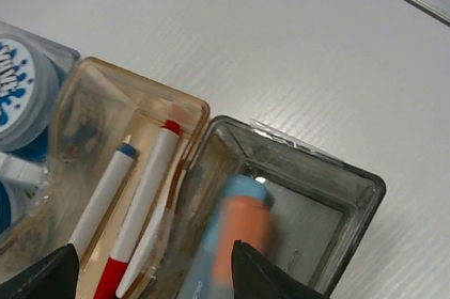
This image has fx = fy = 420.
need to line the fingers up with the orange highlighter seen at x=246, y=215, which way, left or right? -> right
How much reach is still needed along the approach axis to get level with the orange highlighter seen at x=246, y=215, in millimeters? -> 55 mm
